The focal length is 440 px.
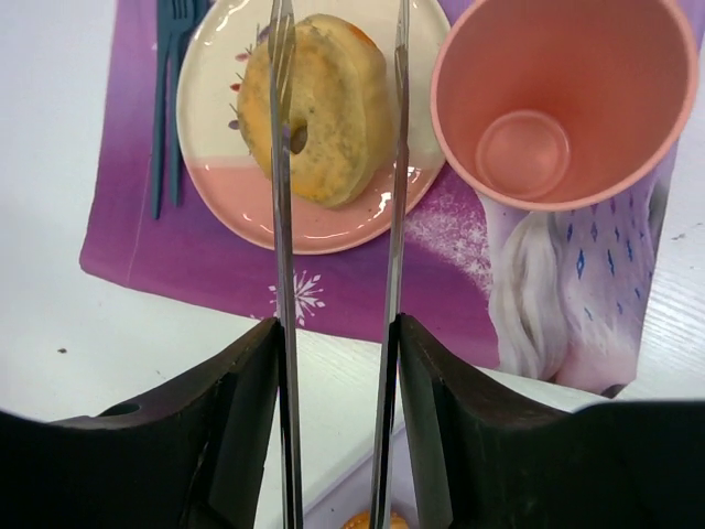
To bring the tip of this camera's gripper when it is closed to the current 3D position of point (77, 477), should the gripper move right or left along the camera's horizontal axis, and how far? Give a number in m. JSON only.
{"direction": "left", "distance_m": 0.025}

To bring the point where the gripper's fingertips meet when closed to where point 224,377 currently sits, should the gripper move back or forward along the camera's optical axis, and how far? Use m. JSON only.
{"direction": "back", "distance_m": 0.057}

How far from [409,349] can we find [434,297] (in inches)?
6.50

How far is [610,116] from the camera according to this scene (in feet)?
0.602

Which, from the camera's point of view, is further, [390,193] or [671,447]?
[390,193]

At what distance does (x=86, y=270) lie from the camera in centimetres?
36.2

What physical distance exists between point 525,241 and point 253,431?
0.217 m

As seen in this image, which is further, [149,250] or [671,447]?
[149,250]

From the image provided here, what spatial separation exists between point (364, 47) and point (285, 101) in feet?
0.187

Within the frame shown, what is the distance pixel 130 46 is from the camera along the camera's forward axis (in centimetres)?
34.4

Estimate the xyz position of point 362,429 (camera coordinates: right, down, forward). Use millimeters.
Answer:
(6, 117, 315)

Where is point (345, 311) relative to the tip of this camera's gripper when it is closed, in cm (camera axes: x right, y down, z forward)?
(-0.1, 1.0, 14.7)

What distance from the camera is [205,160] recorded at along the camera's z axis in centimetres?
32.8

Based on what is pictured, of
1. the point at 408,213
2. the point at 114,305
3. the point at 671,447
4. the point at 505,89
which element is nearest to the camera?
the point at 671,447

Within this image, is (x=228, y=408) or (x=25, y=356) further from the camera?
(x=25, y=356)

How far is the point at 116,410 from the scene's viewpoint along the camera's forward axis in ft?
0.246

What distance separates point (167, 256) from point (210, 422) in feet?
0.965

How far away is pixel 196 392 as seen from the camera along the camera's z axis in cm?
8.2

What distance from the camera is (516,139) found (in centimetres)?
26.3

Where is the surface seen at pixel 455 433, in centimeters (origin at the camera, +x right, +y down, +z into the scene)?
(1.6, 2.6, 6.8)

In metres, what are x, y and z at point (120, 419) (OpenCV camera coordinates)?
(-0.036, 0.023, 0.066)

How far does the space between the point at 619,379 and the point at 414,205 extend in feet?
0.518

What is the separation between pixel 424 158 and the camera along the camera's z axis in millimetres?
279

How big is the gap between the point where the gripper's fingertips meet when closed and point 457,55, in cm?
11.7

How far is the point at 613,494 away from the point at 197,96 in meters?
0.356

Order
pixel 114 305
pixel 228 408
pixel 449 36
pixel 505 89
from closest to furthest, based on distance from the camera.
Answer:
pixel 228 408 < pixel 449 36 < pixel 505 89 < pixel 114 305

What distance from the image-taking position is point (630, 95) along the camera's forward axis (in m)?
0.165
